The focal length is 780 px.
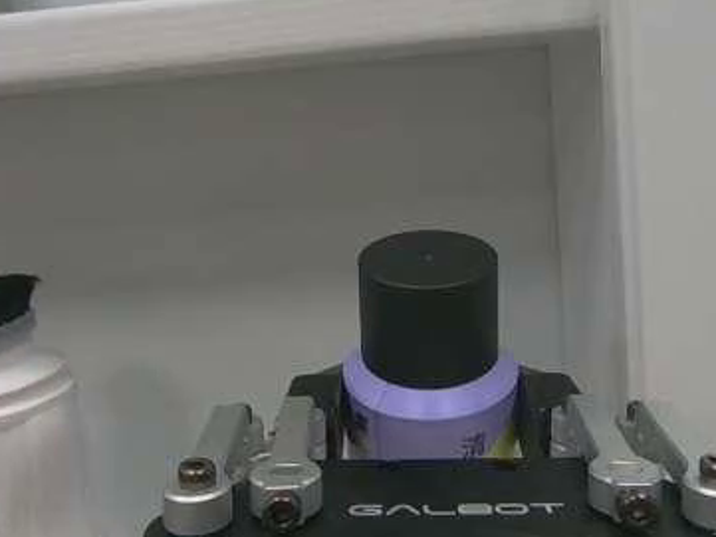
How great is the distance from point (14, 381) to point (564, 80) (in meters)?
0.194

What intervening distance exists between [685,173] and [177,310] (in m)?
0.202

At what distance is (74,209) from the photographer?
30.0 cm

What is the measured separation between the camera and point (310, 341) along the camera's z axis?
31.0cm

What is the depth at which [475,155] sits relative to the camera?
28.8 centimetres

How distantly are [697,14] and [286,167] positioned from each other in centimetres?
16.6

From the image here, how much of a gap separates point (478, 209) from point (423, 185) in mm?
23

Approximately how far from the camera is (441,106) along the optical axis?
11.23 inches

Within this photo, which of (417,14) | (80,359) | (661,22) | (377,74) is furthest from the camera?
(80,359)

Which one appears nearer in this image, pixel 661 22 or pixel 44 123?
pixel 661 22

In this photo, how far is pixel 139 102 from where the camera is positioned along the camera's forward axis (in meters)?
0.290

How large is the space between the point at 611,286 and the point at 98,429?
214 millimetres

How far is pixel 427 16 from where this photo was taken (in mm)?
189

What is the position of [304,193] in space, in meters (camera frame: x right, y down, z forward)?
(-0.020, -0.029, 0.295)

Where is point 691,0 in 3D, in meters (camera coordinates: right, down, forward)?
(0.072, -0.058, 0.162)

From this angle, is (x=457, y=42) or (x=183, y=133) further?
(x=183, y=133)

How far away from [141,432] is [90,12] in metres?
0.183

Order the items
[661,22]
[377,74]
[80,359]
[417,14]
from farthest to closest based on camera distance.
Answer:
[80,359], [377,74], [417,14], [661,22]

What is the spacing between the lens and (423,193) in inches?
11.52

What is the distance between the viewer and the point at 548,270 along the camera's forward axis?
292 mm

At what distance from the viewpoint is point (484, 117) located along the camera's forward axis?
28.5cm

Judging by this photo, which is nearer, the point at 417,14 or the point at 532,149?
the point at 417,14

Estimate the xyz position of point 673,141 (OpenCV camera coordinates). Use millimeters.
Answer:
(71, -28, 169)
